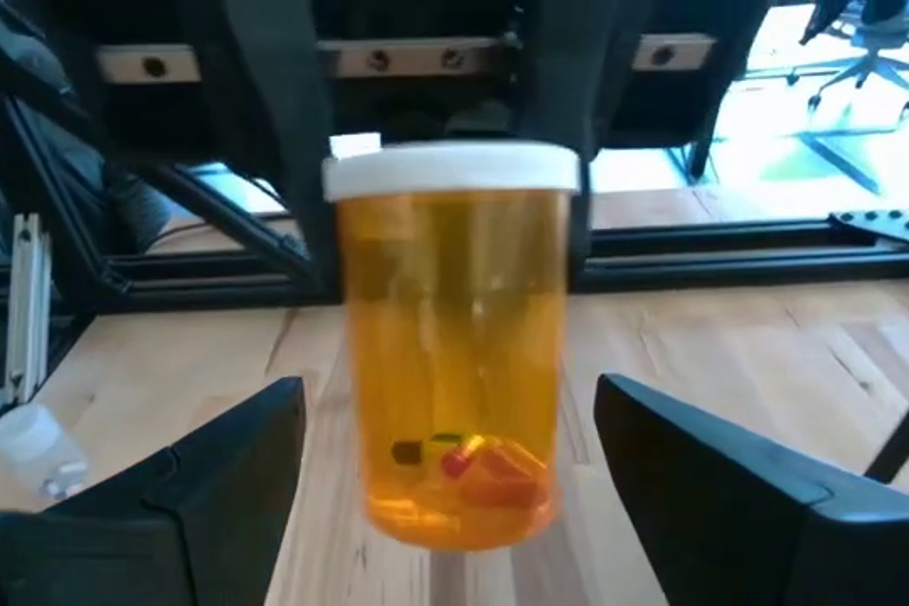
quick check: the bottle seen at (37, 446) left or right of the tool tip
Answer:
Looks like left.
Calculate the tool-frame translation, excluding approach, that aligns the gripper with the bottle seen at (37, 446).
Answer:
You'd move 23.3 cm left and 14.0 cm down.
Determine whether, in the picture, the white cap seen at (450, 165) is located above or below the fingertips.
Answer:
The white cap seen at (450, 165) appears above the fingertips in the picture.
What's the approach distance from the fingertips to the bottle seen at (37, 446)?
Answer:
That'd be 17.8 cm.
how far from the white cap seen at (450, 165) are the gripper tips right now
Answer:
Looks like 4.7 cm.
